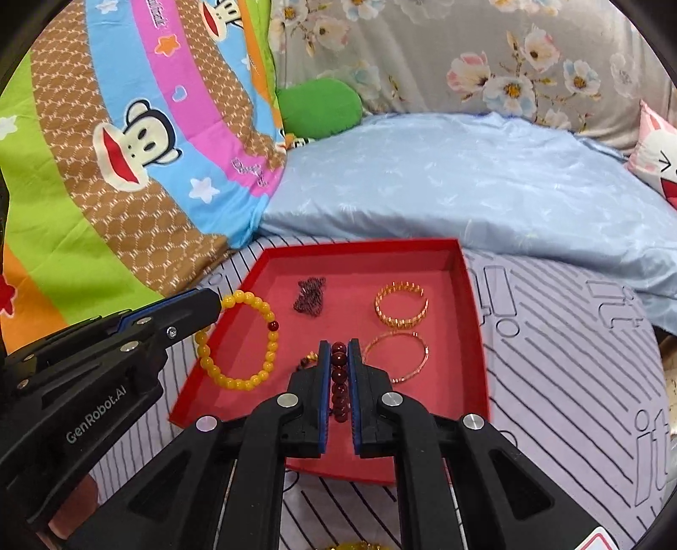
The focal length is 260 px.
Please report the distance between the lens and the point at (356, 206). Use inches. around 15.1 inches
Please tell me whether the point at (479, 284) or the point at (352, 463) is farther from the camera. the point at (479, 284)
Between the point at (516, 418) and the point at (334, 297), how much farther out is the latter? Use inches. around 5.7 inches
Find out if the point at (529, 327) is farther than 20 inches from the camera nope
distance the point at (334, 297) and the point at (352, 463)
Use inches. around 7.2 inches
Say the depth of the point at (456, 308). Use inches. around 9.9 inches
